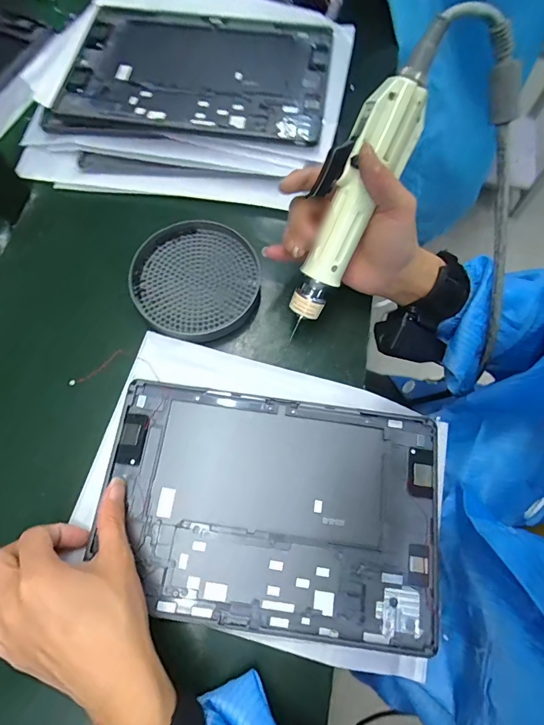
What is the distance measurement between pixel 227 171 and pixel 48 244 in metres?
0.18

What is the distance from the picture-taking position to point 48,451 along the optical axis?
321 millimetres

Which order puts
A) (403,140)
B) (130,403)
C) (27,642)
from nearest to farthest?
(27,642)
(403,140)
(130,403)

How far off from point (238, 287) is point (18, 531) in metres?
0.26

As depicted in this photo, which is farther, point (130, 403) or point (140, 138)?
point (140, 138)

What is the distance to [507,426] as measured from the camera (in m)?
0.34

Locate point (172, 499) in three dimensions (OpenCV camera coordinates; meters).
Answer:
(-0.077, 0.106, 0.305)

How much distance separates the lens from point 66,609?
22.7 centimetres

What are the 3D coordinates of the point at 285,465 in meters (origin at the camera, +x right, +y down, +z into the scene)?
(0.011, 0.083, 0.318)

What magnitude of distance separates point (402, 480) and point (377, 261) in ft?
0.57

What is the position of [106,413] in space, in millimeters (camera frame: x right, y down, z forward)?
(-137, 42, 327)

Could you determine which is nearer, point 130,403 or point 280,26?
point 130,403

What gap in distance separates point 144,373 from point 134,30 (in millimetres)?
383

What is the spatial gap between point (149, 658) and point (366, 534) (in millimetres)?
165

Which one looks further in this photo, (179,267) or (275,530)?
(179,267)

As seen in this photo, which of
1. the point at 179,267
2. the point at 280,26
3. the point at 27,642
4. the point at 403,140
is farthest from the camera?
the point at 280,26

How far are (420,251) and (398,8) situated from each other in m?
0.47

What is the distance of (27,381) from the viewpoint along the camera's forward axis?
1.112ft

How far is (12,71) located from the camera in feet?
1.48

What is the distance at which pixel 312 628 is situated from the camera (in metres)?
0.28

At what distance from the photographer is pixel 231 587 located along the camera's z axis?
287 millimetres

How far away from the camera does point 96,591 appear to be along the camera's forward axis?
238mm

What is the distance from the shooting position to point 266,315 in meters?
0.36
